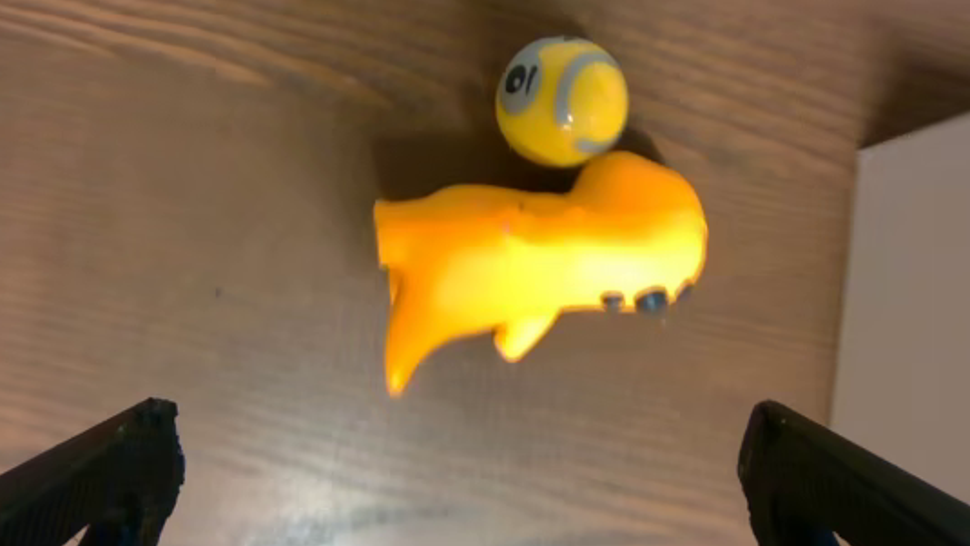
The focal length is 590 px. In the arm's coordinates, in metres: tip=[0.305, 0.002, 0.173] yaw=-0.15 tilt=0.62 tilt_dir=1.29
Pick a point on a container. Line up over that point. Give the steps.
Container: at (947, 316)
Going straight down, the gripper lands at: (416, 366)
Gap right in the picture ≈ 0.208 m
Gap up in the picture ≈ 0.021 m
Picture right, in the arm's axes = (cos(yaw), sin(yaw)) = (cos(-0.15), sin(-0.15)) = (0.989, -0.149)
Picture up, in the arm's axes = (-sin(yaw), cos(yaw)) = (0.149, 0.989)
Move = gap right × picture right + gap up × picture up = 0.208 × (0.989, -0.149) + 0.021 × (0.149, 0.989) = (0.209, -0.010) m
Goal = tip + move = (0.305, 0.002) + (0.209, -0.010) = (0.514, -0.008) m
Distance to move = √(0.209² + (-0.010)²) = 0.209 m
Already lined up (within 0.02 m)? 0.209 ≥ 0.02, so no
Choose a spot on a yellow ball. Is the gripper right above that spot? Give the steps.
Yellow ball: at (562, 98)
Going straight down, the gripper lands at: (416, 366)
Gap right in the picture ≈ 0.056 m
Gap up in the picture ≈ 0.107 m
Picture right, in the arm's axes = (cos(yaw), sin(yaw)) = (cos(-0.15), sin(-0.15)) = (0.989, -0.149)
Picture up, in the arm's axes = (-sin(yaw), cos(yaw)) = (0.149, 0.989)
Move = gap right × picture right + gap up × picture up = 0.056 × (0.989, -0.149) + 0.107 × (0.149, 0.989) = (0.071, 0.097) m
Goal = tip + move = (0.305, 0.002) + (0.071, 0.097) = (0.376, 0.099) m
Distance to move = √(0.071² + 0.097²) = 0.120 m
Lined up (within 0.02 m)? 0.120 ≥ 0.02, so no
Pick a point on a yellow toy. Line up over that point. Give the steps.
Yellow toy: at (539, 262)
Going straight down, the gripper lands at: (416, 366)
Gap right in the picture ≈ 0.045 m
Gap up in the picture ≈ 0.040 m
Picture right, in the arm's axes = (cos(yaw), sin(yaw)) = (cos(-0.15), sin(-0.15)) = (0.989, -0.149)
Picture up, in the arm's axes = (-sin(yaw), cos(yaw)) = (0.149, 0.989)
Move = gap right × picture right + gap up × picture up = 0.045 × (0.989, -0.149) + 0.040 × (0.149, 0.989) = (0.050, 0.033) m
Goal = tip + move = (0.305, 0.002) + (0.050, 0.033) = (0.355, 0.035) m
Distance to move = √(0.050² + 0.033²) = 0.060 m
Already lined up (within 0.02 m)? 0.060 ≥ 0.02, so no
